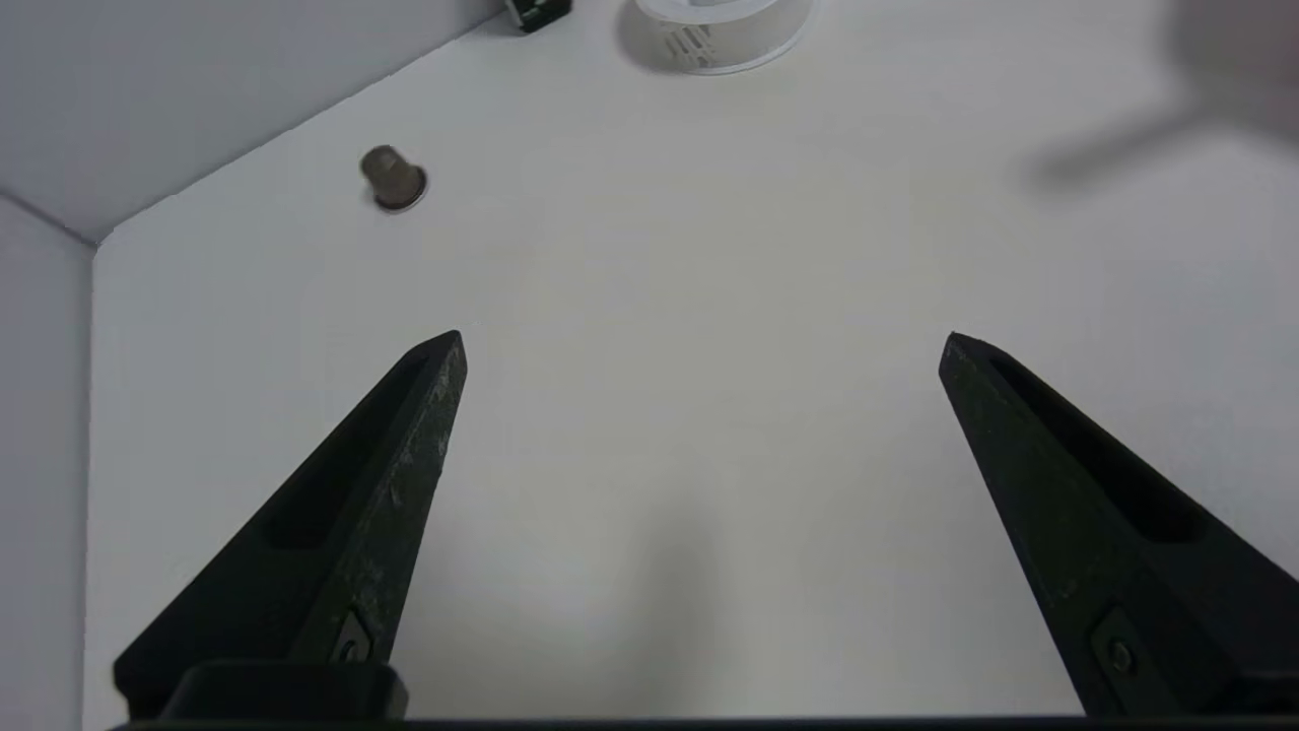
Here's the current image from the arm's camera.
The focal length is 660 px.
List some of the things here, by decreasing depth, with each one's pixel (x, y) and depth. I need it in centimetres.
- brown metal knob: [397, 184]; 38.4 cm
- black plastic part: [1150, 604]; 7.2 cm
- black plastic part: [321, 574]; 7.0 cm
- black plastic part: [247, 690]; 5.6 cm

